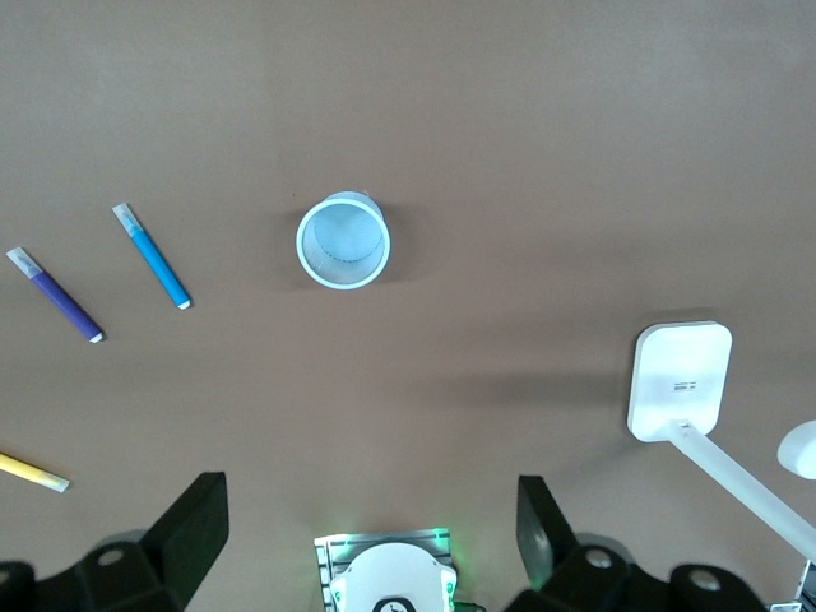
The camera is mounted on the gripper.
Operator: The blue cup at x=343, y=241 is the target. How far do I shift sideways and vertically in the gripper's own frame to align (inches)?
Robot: It's 2.5 in left and 3.5 in up in the gripper's frame.
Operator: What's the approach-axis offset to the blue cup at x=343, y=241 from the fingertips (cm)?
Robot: Roughly 42.2 cm.
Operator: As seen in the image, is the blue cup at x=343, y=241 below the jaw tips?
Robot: No.
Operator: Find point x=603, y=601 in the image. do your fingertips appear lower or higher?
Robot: The fingertips are higher in the image.
